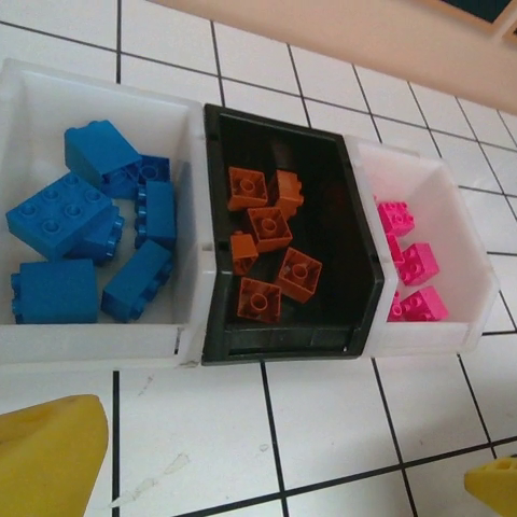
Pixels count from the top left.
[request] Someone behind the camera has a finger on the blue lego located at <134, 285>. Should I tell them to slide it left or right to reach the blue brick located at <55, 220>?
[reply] Left
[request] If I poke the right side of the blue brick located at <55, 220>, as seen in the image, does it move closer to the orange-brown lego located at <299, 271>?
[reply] No
